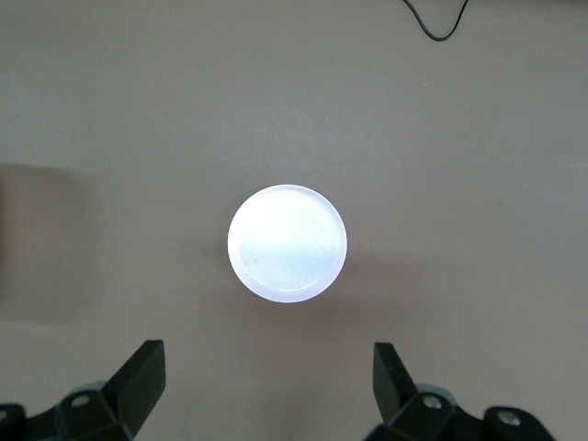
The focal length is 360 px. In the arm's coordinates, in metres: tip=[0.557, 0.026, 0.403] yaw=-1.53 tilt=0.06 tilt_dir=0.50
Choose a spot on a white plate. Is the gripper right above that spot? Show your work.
White plate: pixel (287, 241)
Spot straight below the gripper: (294, 243)
Gap right in the picture ≈ -0.011 m
Gap up in the picture ≈ 0.003 m
Picture right, in the arm's axes = (cos(yaw), sin(yaw)) = (cos(-1.53), sin(-1.53)) = (0.041, -0.999)
Picture up, in the arm's axes = (-sin(yaw), cos(yaw)) = (0.999, 0.041)
Move = gap right × picture right + gap up × picture up = -0.011 × (0.041, -0.999) + 0.003 × (0.999, 0.041) = (0.003, 0.011) m
Target = tip + move = (0.557, 0.026) + (0.003, 0.011) = (0.560, 0.037) m
Length of the move = √(0.003² + 0.011²) = 0.011 m
Lined up (within 0.02 m)? 0.011 < 0.02, so yes
